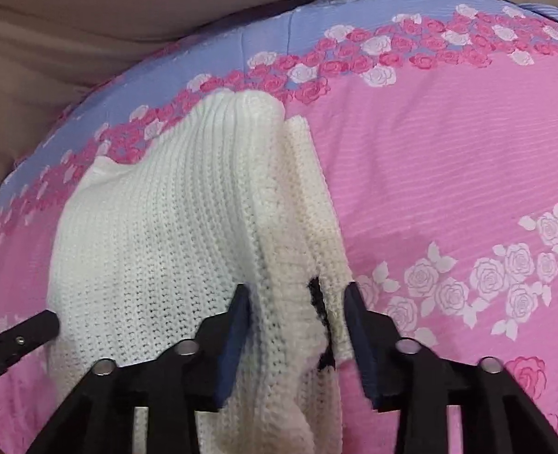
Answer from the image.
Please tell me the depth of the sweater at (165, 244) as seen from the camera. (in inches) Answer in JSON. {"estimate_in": 6.0}
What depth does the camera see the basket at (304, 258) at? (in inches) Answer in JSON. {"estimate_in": null}
